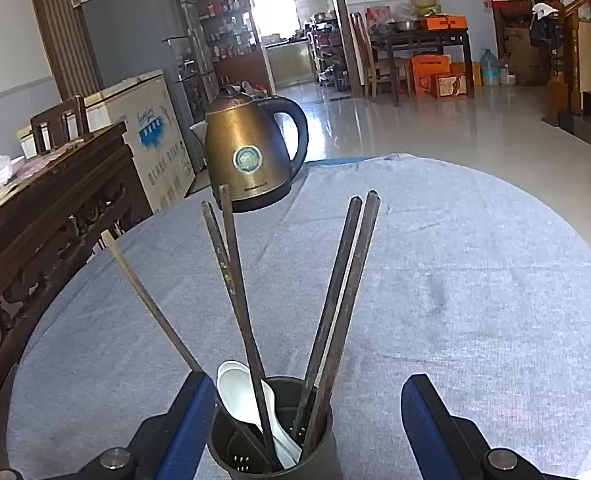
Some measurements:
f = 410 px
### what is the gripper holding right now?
it doesn't look like it's holding anything, its fingers are open.

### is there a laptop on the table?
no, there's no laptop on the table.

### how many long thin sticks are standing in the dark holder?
there are five sticks in it.

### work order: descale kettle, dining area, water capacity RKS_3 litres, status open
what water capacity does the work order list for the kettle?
the work order lists a water capacity of RKS_3 litres.

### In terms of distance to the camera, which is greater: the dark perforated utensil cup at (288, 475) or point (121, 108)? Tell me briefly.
Farther: point (121, 108)

